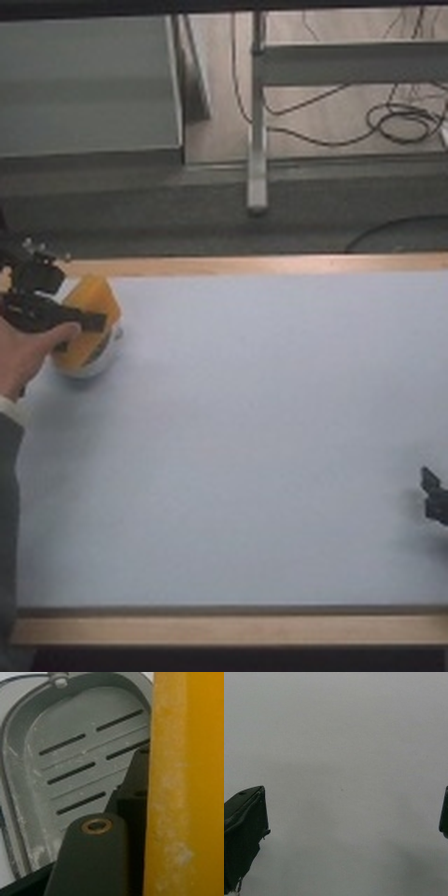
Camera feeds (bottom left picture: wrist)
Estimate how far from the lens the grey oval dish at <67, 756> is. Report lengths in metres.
~0.185 m
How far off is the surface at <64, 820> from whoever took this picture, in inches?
~7.0 in
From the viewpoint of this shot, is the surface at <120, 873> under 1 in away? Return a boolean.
False
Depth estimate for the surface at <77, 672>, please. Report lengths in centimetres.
~18.1 cm
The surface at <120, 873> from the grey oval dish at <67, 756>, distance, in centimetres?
~12.5 cm
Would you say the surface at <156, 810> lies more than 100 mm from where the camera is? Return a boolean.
False
